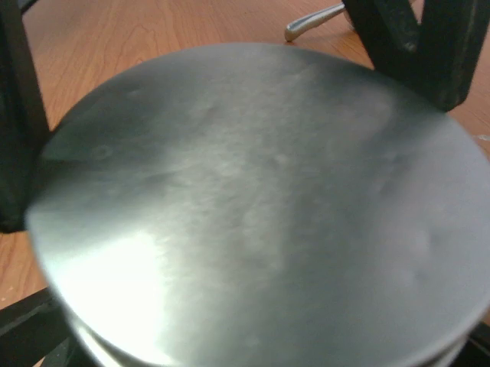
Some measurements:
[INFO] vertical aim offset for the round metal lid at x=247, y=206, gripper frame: up 50 millimetres
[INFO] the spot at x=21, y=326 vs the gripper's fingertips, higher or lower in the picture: lower
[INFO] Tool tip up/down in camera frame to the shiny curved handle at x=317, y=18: up
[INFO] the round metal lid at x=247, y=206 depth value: 44 millimetres
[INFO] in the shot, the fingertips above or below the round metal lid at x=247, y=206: below
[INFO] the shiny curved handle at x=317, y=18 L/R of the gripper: right
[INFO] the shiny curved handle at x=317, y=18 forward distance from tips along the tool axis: 235 millimetres
